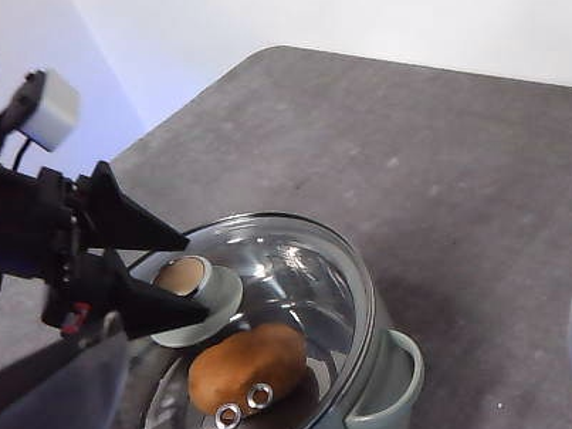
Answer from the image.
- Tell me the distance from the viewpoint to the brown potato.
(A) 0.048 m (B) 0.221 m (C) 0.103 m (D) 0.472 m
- D
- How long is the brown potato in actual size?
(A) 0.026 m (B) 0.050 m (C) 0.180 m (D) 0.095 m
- D
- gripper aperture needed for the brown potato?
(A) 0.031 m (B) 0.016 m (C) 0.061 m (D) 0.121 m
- C
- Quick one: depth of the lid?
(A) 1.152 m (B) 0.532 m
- B
